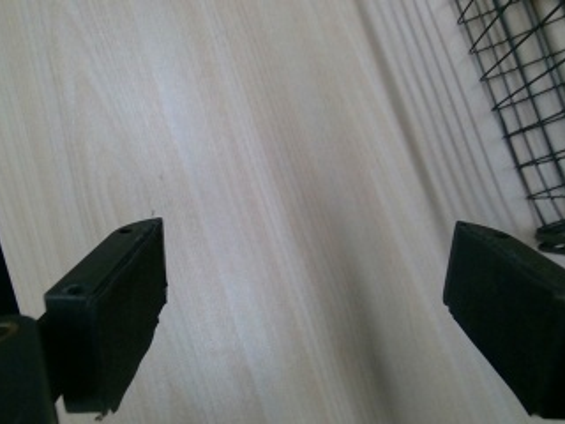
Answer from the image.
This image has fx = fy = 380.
camera range to the surface at (405, 297) (metres): 0.168
depth of the surface at (479, 249) (metres): 0.087
the surface at (368, 281) depth (from camera) (metres): 0.170
the surface at (9, 16) distance to camera (metres): 0.193
the surface at (398, 340) depth from viewpoint (metres): 0.168
the surface at (45, 121) depth (metres): 0.189
measured depth of the surface at (375, 331) (metres): 0.169
